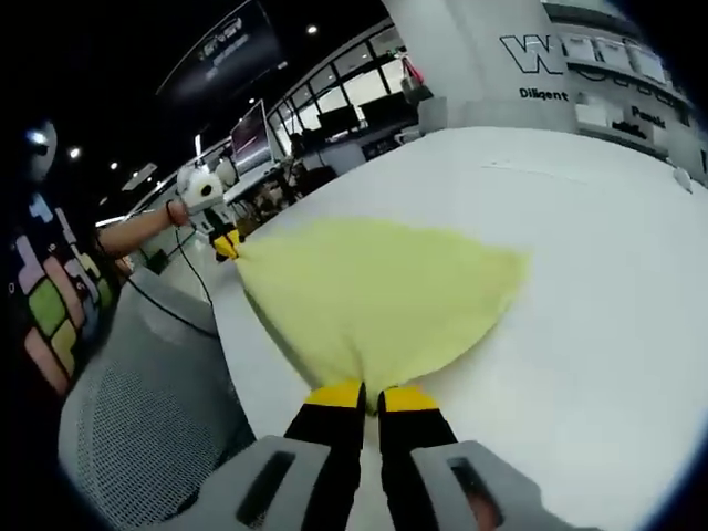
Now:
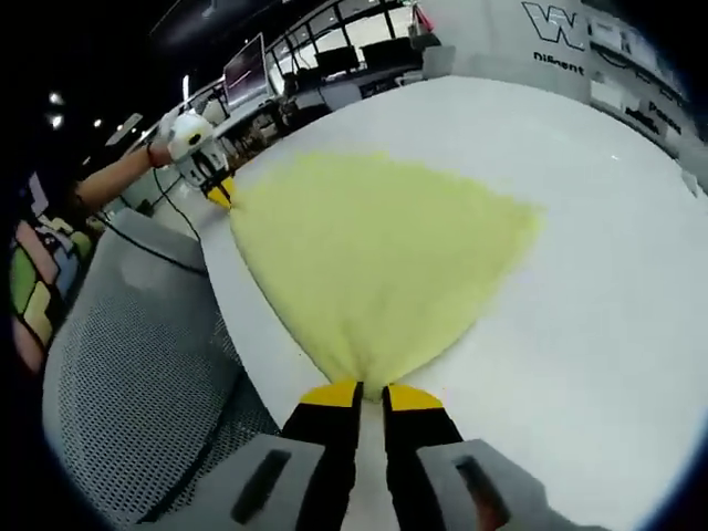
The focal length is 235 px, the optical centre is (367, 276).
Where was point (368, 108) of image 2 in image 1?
[370, 173]
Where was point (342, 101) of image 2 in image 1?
[346, 163]
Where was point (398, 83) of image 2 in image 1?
[398, 141]
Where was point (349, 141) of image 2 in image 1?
[351, 209]
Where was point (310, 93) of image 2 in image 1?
[315, 155]
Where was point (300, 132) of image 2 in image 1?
[307, 199]
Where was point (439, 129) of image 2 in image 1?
[435, 191]
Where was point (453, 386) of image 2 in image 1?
hidden
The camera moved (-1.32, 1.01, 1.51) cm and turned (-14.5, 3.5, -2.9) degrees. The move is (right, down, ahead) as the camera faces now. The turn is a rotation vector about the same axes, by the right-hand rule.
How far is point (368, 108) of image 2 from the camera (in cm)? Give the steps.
Same point in image 1: (370, 173)
Lens distortion: too large to triangulate
Depth ≈ 50.1 cm
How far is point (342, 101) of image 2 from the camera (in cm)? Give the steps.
Same point in image 1: (346, 163)
Lens distortion: too large to triangulate
Depth ≈ 181.5 cm
